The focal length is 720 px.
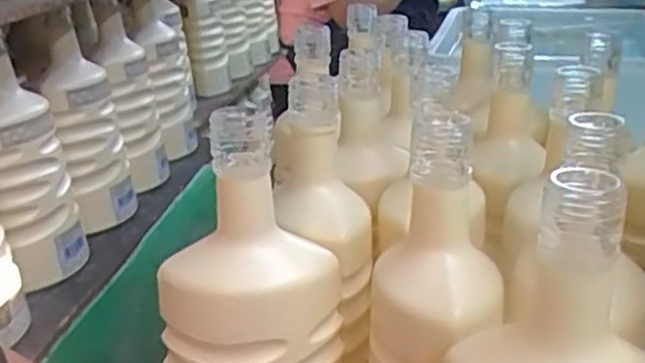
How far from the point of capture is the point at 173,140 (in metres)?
0.961

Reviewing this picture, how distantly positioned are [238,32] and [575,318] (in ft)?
3.419

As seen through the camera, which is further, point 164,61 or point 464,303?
point 164,61

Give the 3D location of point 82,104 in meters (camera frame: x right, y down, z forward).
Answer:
(-0.242, -0.077, 0.732)

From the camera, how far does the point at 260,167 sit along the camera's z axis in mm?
380

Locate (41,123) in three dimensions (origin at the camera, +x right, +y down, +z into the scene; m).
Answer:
(-0.255, -0.053, 0.660)

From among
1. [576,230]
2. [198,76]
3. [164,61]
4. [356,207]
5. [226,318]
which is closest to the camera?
[576,230]

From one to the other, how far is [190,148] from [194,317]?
2.014ft

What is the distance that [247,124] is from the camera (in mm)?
364

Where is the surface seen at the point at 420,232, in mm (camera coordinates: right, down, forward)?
(51, 26, 370)

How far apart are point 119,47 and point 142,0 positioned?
0.110 m

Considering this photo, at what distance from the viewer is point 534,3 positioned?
1273 mm

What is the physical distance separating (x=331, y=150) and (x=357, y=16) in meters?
0.283

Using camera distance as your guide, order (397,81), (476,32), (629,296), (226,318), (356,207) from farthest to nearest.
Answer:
1. (476,32)
2. (397,81)
3. (356,207)
4. (226,318)
5. (629,296)

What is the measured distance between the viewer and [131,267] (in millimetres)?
769

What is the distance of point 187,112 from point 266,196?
60.6cm

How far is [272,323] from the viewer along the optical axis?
372 mm

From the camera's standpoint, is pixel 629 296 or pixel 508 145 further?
pixel 508 145

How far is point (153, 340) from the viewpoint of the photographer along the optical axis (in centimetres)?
69.6

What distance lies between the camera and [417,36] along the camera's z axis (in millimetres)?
569

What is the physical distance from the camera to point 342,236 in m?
0.428

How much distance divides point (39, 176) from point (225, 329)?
0.361 metres

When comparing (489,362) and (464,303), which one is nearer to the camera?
(489,362)
